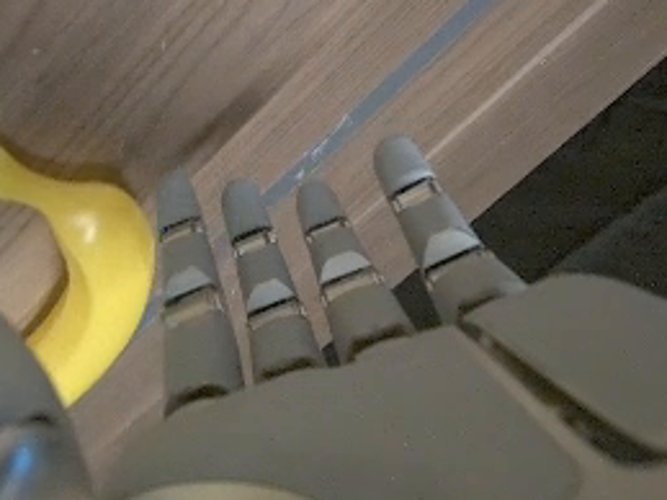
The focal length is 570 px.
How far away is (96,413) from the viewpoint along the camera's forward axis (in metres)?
0.351

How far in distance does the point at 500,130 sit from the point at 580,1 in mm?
88

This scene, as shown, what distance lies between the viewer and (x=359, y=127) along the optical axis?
1.011 ft

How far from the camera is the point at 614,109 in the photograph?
0.529 metres

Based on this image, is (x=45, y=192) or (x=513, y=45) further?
(x=513, y=45)

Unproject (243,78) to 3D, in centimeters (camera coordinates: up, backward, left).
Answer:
(6.3, -22.4, 3.7)

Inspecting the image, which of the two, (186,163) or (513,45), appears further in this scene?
(513,45)

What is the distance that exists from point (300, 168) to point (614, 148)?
323 millimetres

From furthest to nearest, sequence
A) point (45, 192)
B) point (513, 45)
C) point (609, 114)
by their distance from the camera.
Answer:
point (609, 114)
point (513, 45)
point (45, 192)

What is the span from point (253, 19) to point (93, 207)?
0.086 meters

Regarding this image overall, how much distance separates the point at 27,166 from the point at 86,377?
0.100 metres

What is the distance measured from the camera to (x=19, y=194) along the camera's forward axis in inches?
6.90

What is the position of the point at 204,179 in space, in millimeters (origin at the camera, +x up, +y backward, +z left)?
(30, -254, 60)

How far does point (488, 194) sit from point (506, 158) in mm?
44

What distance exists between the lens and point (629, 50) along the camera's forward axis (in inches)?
18.61

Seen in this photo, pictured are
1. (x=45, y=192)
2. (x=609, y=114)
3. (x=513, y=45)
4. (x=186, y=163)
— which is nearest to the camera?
(x=45, y=192)

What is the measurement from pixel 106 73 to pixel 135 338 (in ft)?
0.572

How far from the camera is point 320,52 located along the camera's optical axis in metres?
0.245

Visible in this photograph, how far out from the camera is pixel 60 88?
17.0cm

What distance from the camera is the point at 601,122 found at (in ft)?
1.735

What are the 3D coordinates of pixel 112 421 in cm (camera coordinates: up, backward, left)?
(-10.9, -37.6, 15.4)

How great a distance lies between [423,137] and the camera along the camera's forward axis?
14.31 inches

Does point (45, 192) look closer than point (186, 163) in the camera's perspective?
Yes
